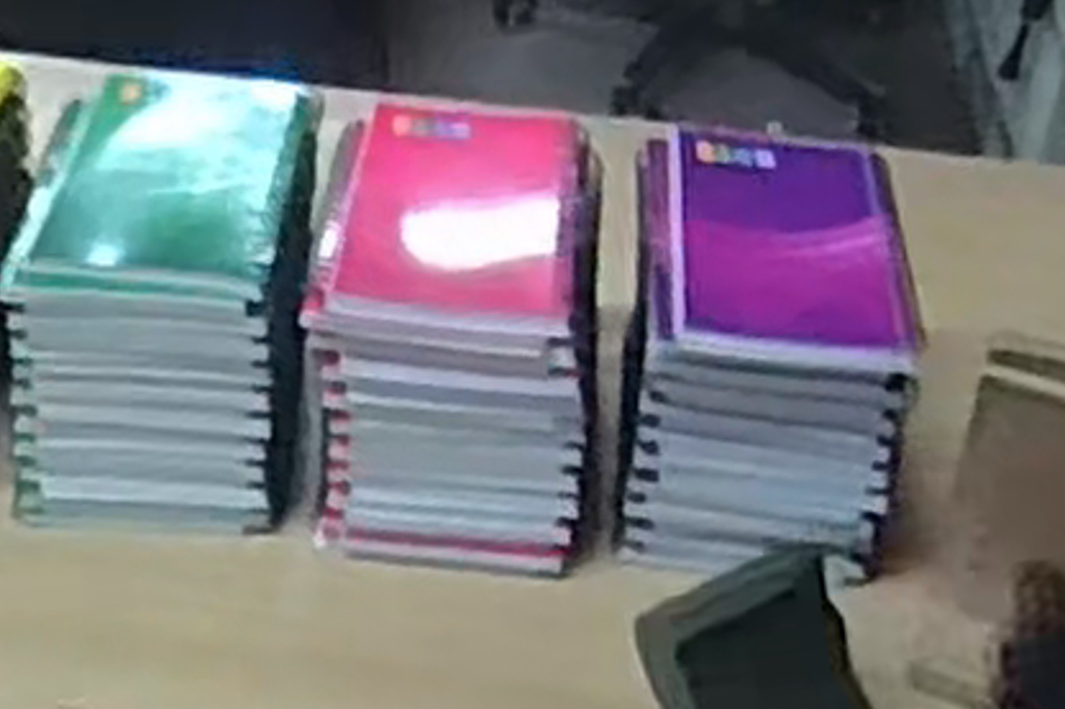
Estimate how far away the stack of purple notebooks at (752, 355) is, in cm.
72.8
